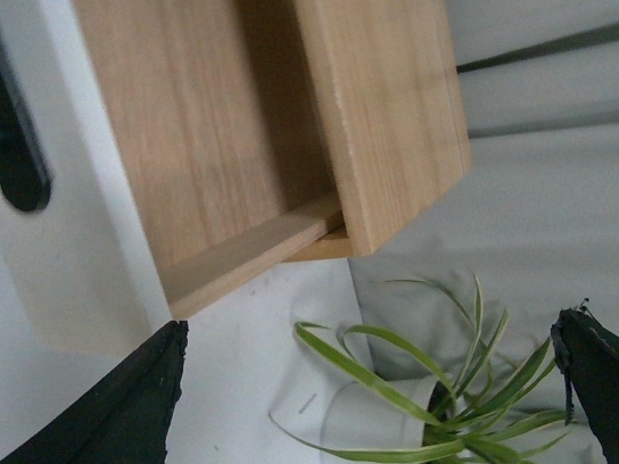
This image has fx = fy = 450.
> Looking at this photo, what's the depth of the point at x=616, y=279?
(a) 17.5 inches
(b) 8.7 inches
a
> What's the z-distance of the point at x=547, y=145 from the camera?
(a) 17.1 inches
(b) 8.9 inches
a
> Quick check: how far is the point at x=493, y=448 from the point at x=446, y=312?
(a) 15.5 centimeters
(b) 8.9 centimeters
a
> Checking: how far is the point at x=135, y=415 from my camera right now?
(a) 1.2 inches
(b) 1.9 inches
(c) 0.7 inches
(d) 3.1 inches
d
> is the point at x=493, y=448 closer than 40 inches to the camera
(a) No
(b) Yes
b
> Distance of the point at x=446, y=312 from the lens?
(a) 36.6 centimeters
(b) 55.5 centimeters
b
